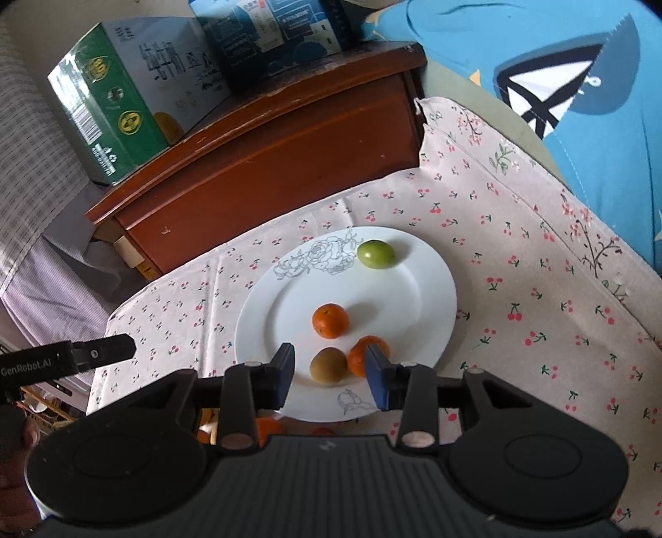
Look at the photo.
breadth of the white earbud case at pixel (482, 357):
white earbud case not found
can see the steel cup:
no
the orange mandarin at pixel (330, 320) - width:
30 mm
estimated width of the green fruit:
38 mm
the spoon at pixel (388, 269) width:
not in frame
